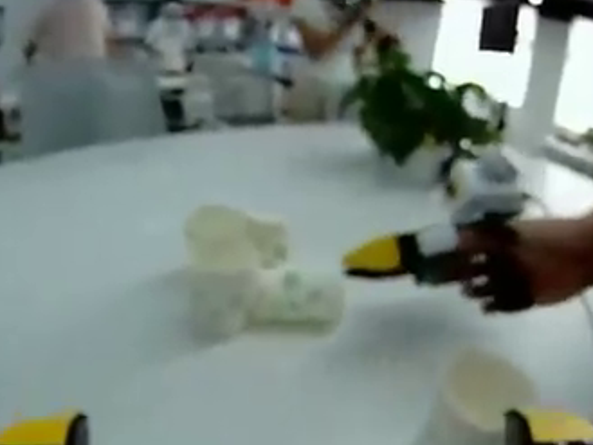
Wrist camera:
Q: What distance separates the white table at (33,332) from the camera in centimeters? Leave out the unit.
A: 31.9
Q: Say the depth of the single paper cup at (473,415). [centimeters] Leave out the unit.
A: 19.0
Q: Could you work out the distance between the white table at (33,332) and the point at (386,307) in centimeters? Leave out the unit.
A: 39.9
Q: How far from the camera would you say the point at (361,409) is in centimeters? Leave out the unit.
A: 29.5
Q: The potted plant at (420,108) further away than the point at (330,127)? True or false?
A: false
